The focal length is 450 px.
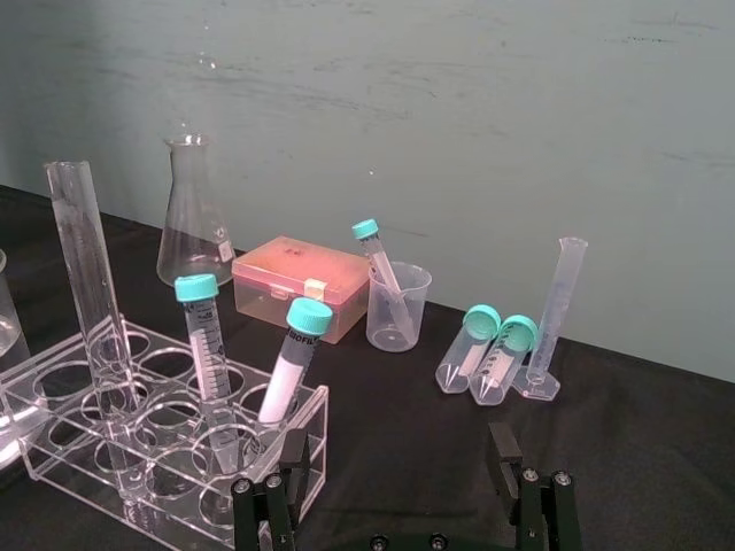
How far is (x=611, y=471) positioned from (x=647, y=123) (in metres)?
0.47

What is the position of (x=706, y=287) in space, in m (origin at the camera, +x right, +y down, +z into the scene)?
(0.465, 0.007, 0.622)

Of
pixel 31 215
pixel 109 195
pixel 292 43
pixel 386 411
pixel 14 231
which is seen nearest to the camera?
pixel 386 411

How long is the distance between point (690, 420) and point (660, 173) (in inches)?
14.52

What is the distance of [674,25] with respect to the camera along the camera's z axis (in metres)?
0.53

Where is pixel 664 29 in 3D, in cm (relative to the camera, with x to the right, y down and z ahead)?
(35.1, -30.5, 53.8)

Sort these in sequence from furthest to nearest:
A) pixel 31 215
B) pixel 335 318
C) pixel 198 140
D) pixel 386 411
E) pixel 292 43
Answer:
pixel 292 43, pixel 31 215, pixel 198 140, pixel 335 318, pixel 386 411

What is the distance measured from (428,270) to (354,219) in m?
0.16

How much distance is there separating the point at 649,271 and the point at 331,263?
48.1 cm

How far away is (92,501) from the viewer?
0.26 metres

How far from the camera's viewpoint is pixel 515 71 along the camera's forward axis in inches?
24.37

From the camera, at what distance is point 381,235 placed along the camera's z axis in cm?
80.1

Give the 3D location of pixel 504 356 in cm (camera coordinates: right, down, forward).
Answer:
(11.3, 6.3, 38.4)

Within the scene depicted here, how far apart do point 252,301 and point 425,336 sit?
0.559 feet

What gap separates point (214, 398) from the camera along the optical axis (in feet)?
0.84

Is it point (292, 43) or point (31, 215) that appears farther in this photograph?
point (292, 43)

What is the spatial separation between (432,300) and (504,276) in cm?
13.7

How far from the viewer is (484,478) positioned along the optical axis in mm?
296

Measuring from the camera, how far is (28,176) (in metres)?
1.15

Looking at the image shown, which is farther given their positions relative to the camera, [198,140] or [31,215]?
[31,215]

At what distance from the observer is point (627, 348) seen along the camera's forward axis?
698 mm

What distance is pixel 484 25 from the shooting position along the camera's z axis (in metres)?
0.61

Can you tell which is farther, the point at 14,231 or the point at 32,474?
the point at 14,231
